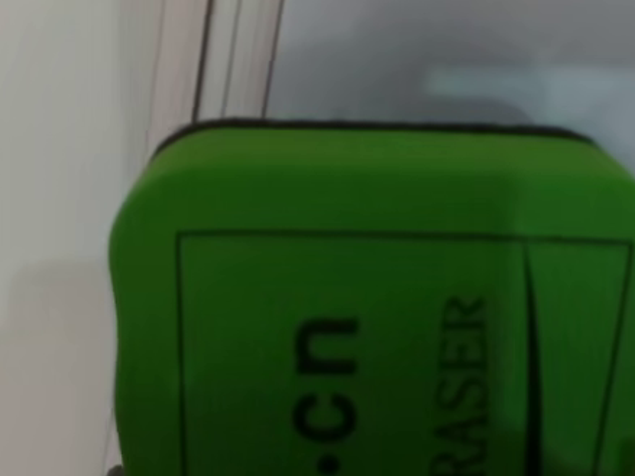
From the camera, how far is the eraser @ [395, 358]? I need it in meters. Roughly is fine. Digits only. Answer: 0.09
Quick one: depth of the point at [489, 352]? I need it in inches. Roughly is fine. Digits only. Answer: 3
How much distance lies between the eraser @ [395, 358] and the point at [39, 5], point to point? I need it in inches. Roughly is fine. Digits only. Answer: 4
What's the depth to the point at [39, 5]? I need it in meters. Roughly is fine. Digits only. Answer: 0.15
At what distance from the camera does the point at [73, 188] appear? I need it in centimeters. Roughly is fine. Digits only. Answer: 16
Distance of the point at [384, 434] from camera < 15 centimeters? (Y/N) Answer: Y
